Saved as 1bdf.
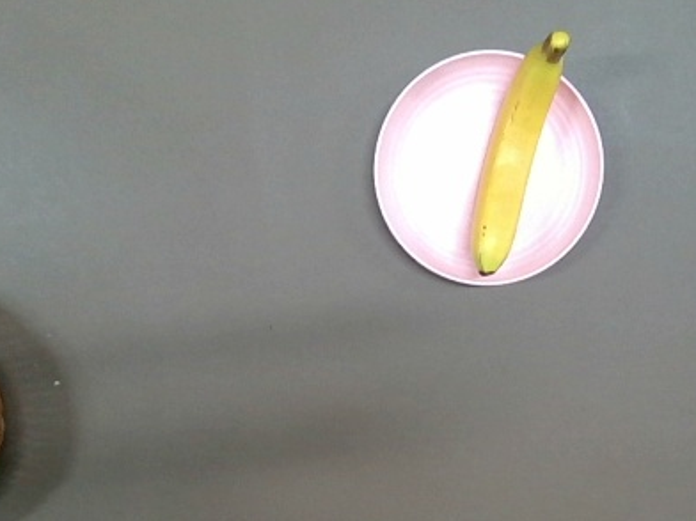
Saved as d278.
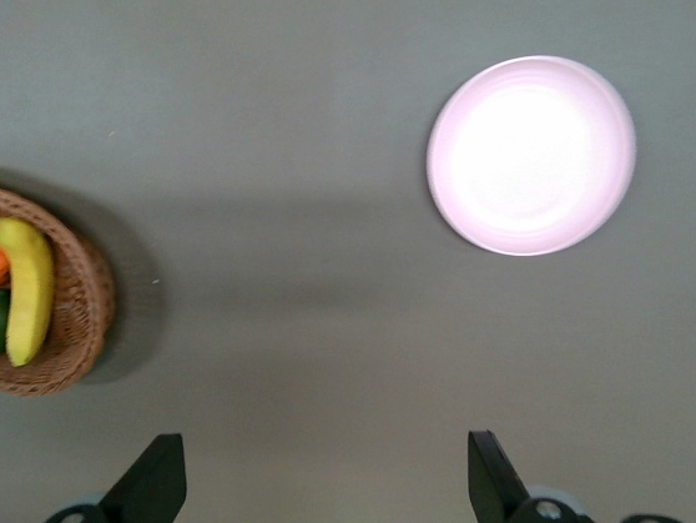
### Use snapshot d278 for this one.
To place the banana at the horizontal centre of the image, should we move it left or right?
right

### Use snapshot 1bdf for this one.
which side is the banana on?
right

